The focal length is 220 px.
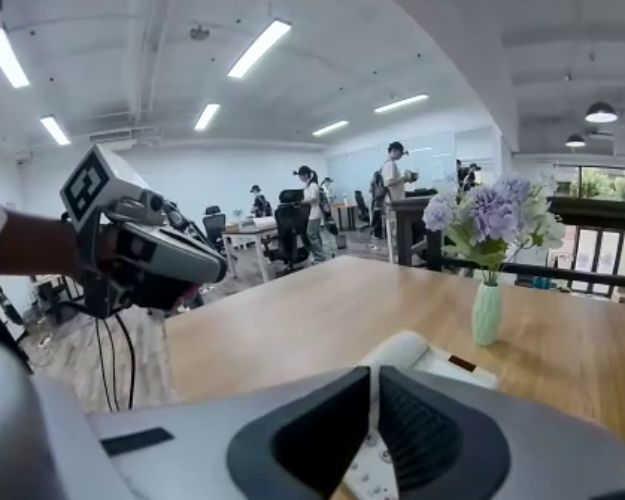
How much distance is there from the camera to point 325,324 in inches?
21.18

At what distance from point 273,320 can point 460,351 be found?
1.520 ft

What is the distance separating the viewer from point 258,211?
5.110m

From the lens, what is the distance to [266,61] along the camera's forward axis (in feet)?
10.799

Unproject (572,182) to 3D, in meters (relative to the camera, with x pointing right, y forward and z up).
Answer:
(6.490, 3.242, 1.868)

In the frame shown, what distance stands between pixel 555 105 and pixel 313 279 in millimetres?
6036

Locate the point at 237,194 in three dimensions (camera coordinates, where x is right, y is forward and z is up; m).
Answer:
(-1.862, 5.605, 1.341)

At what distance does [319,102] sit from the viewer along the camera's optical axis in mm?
4855

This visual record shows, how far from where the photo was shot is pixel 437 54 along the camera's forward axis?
2791 mm

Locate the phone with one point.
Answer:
[419,358]

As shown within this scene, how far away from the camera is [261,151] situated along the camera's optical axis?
19.163ft

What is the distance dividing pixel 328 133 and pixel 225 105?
2.769 meters

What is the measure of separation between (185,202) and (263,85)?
2972 mm

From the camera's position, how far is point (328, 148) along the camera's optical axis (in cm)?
612.0

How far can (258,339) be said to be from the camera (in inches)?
20.77

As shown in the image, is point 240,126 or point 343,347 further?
point 240,126

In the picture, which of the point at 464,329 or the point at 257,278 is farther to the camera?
the point at 257,278

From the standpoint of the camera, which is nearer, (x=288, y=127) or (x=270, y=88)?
(x=270, y=88)
